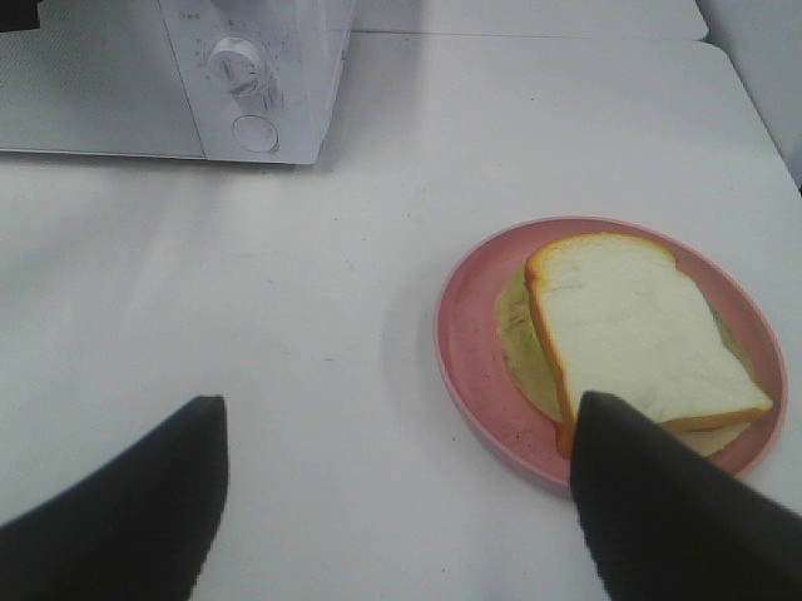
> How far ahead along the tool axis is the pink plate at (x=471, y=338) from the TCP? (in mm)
272 millimetres or so.
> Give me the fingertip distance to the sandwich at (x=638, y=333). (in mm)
282 millimetres, roughly.
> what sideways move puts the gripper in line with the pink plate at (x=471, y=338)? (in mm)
53 millimetres to the right to line up with the pink plate at (x=471, y=338).
